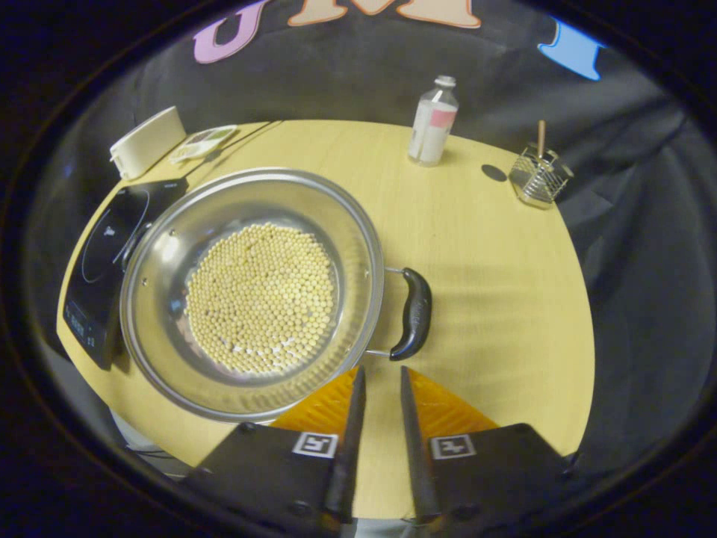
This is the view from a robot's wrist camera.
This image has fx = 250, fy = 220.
<question>How far away does the surface at (222,233) sit from the point where this was shot?</question>
<answer>276 mm</answer>
<question>closer one? the surface at (485,156) / the surface at (280,293)</question>
<answer>The surface at (280,293)</answer>
<question>How far is it from the yellow table at (491,283) over to the surface at (348,453)?</question>
<answer>273 mm</answer>
<question>depth of the surface at (298,156) relative to the surface at (452,317), how much more</question>
<answer>158 mm</answer>
<question>What's the z-distance of the bottle at (432,122) from the camera?</question>
<answer>296 mm</answer>
<question>Is the separation between the yellow table at (491,283) and the camera under 100 mm? True or false?</question>
<answer>False</answer>
